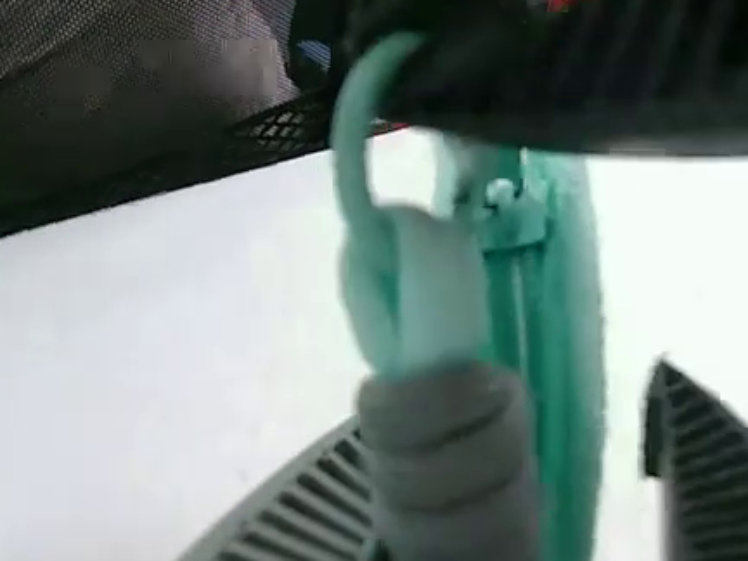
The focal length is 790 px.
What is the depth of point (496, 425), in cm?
8.2
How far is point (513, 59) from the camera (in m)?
0.069
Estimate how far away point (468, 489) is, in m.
0.082
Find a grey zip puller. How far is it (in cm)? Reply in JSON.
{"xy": [447, 433], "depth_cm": 8.0}
